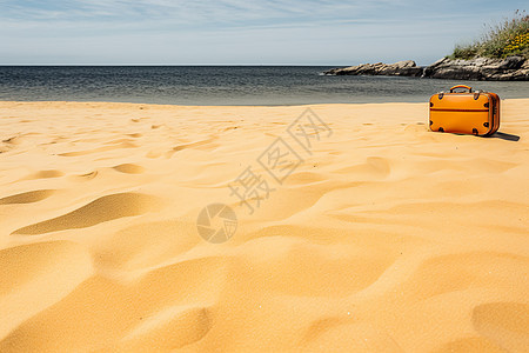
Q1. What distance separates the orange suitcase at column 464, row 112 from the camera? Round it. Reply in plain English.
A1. The orange suitcase at column 464, row 112 lies at roughly 340 cm from the camera.

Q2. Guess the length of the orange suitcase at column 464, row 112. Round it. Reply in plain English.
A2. The object referred to as the orange suitcase at column 464, row 112 is roughly 55 cm long.

